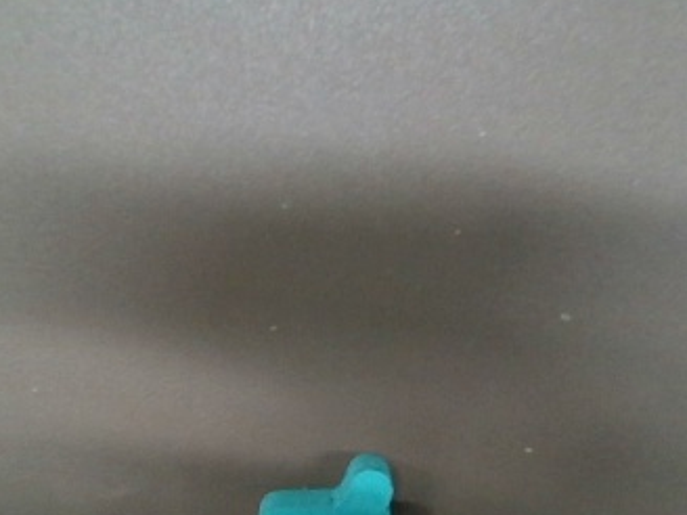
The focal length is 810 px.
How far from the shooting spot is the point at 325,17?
141 mm

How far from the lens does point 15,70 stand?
0.466ft

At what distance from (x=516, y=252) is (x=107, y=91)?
7.9cm

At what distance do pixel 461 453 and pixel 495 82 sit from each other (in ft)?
0.231

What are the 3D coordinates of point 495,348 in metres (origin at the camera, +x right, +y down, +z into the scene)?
(0.029, 0.017, 0.154)

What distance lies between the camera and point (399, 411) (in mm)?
156

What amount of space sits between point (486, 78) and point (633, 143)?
0.096 feet

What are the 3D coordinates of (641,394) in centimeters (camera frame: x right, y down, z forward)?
(5.7, 2.6, 15.6)

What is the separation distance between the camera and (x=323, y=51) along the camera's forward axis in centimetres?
14.2

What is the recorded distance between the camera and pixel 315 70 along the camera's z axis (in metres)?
0.143

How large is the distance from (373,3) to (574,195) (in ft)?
0.163

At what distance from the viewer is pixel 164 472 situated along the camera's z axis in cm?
15.8

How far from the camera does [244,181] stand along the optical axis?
14.7 centimetres

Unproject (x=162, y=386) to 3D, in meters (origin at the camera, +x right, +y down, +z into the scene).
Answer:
(-0.035, 0.025, 0.154)

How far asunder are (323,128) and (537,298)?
5.1cm

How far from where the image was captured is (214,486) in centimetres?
15.9

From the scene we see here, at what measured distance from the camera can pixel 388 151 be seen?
0.479ft
